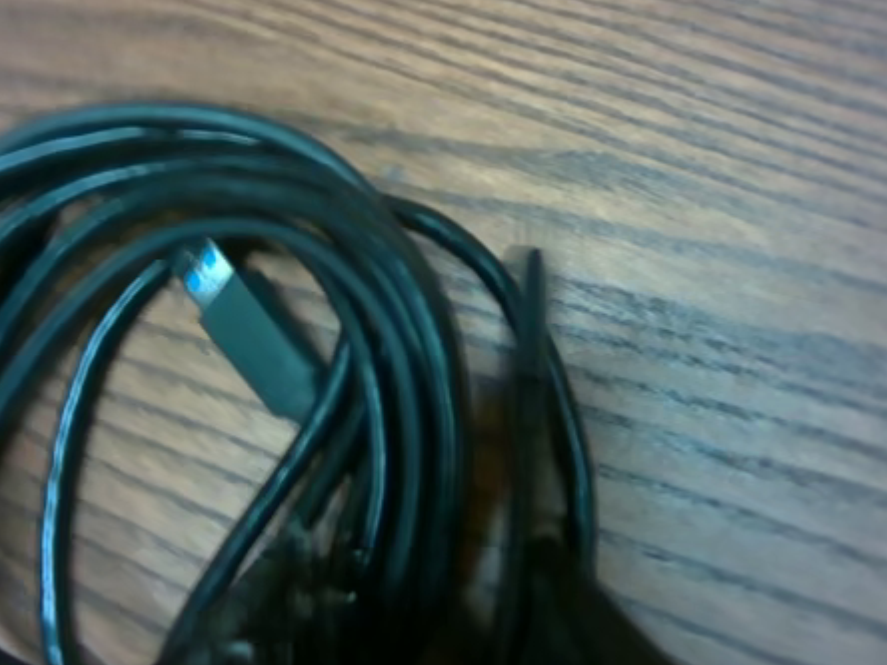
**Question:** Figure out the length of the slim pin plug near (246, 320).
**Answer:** 3.9 cm.

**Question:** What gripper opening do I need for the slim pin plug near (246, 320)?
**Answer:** 1.4 cm.

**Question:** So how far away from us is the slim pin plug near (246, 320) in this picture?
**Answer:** 12.3 cm.

